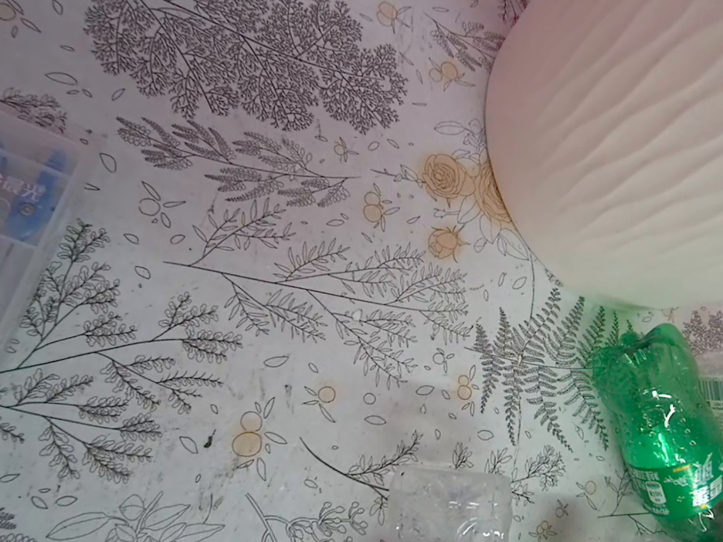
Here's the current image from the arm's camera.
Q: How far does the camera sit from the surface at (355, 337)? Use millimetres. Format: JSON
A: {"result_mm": 287}
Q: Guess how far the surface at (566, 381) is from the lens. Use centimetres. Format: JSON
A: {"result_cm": 31.4}
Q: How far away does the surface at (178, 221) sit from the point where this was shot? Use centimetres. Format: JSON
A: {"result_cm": 28.0}
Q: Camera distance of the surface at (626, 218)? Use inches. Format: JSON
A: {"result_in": 9.4}
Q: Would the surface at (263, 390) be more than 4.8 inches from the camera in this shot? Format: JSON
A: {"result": true}
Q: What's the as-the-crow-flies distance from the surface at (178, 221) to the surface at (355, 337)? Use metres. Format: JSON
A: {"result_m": 0.099}
